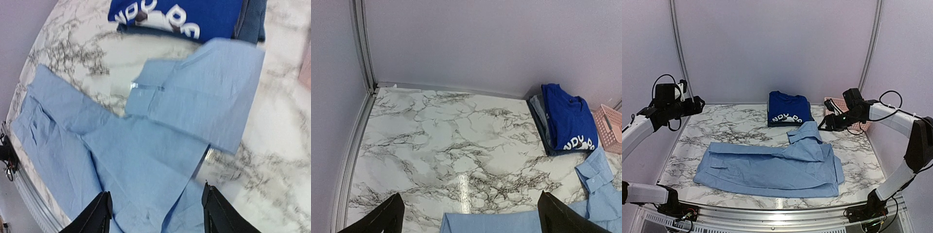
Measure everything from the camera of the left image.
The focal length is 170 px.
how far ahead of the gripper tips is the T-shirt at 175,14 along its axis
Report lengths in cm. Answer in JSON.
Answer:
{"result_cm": 18.5}
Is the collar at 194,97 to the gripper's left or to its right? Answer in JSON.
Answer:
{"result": "right"}
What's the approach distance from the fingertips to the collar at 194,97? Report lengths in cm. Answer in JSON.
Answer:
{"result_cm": 12.0}
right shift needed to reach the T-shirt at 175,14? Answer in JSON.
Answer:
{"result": true}
